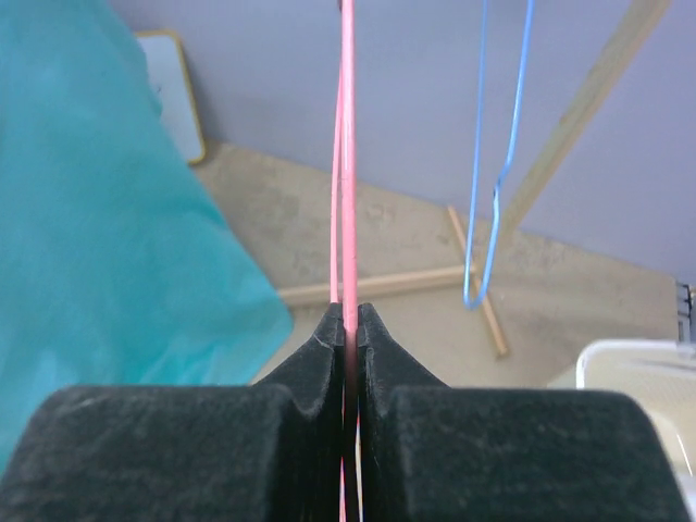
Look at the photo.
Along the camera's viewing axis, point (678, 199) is 24.1 inches out.
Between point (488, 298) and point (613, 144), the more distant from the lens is point (488, 298).
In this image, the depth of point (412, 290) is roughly 27.1 inches.
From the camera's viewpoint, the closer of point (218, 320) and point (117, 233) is point (117, 233).
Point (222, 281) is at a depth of 23.7 inches.
